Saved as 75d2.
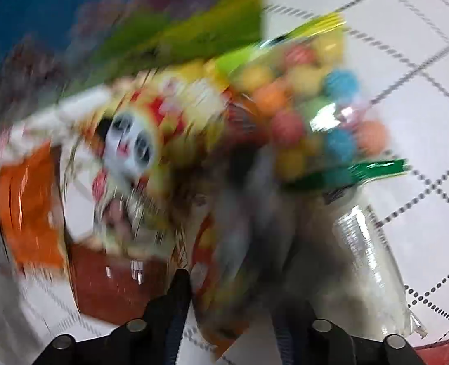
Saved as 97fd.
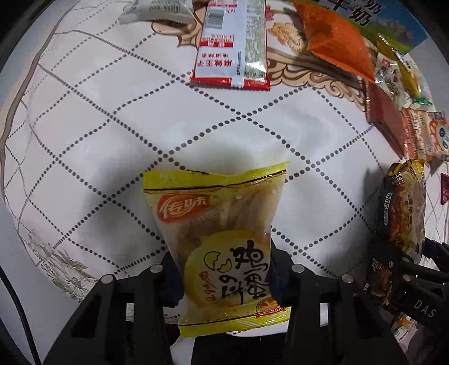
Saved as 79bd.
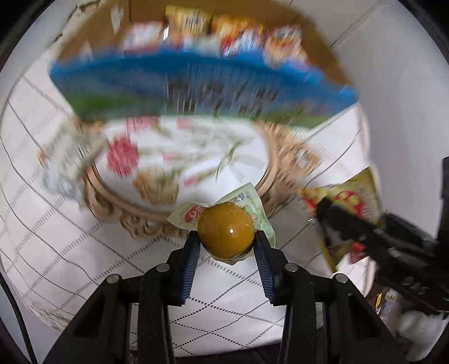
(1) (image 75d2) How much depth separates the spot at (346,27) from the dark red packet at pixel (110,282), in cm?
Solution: about 3.5cm
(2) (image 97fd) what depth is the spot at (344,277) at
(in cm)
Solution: about 6.2cm
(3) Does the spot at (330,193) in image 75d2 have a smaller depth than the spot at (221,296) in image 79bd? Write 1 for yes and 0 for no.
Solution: 1
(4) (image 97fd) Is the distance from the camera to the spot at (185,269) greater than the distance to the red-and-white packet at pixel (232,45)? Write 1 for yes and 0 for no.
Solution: 0
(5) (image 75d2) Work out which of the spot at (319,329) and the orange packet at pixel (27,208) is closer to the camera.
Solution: the spot at (319,329)
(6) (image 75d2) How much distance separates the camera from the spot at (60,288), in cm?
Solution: about 18.2cm
